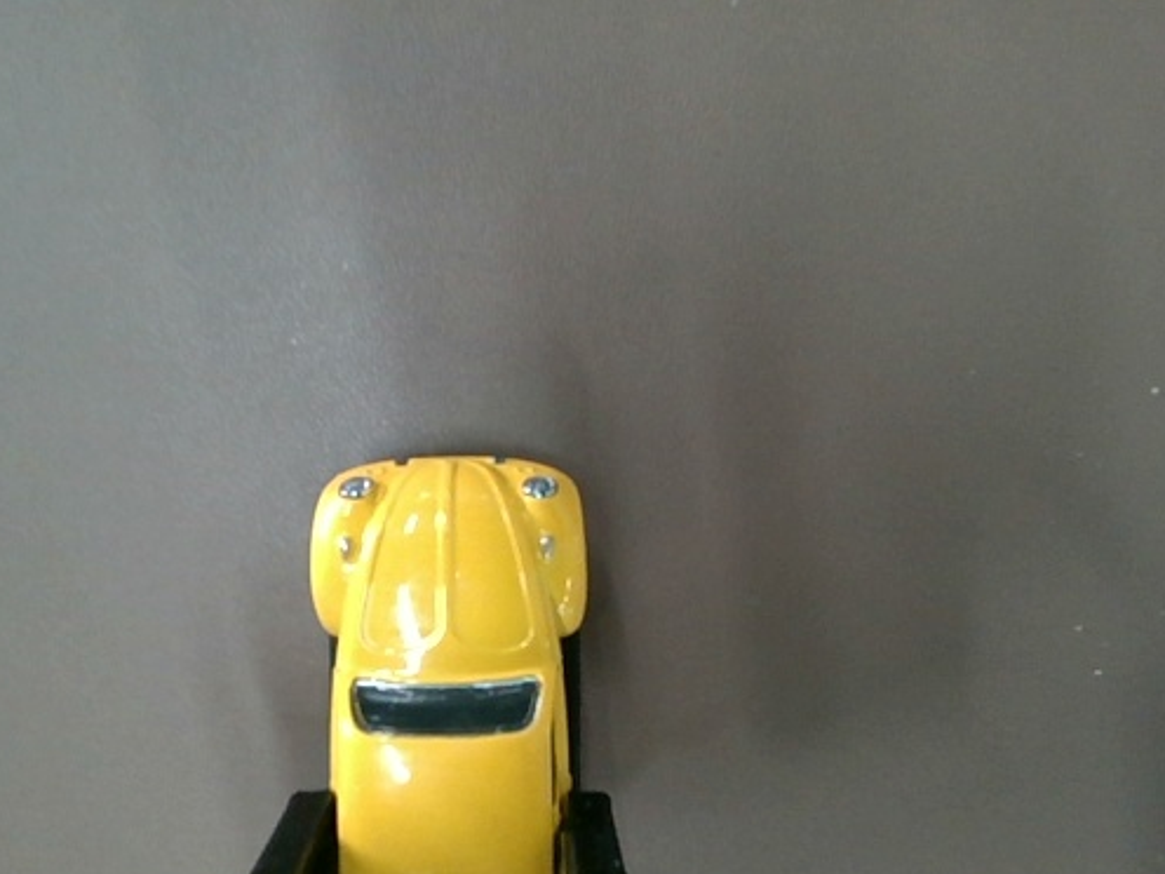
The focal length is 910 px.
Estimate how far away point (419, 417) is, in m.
0.17
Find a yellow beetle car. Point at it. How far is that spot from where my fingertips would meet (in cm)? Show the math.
Where the fingertips would meet: pixel (448, 841), depth ≈ 16.4 cm
Yellow beetle car: pixel (447, 562), depth ≈ 14.1 cm
Forward = object depth - fingertip depth = 14.1 - 16.4 = -2.3 cm
Right of the fingertips ≈ 0.1 cm
Down from the fingertips ≈ -5.2 cm
Straight-line distance = √(forward² + right² + down²) = √((-2.3)² + 0.1² + (-5.2)²) = 5.7 cm
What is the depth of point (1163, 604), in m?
0.17
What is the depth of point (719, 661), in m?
0.18
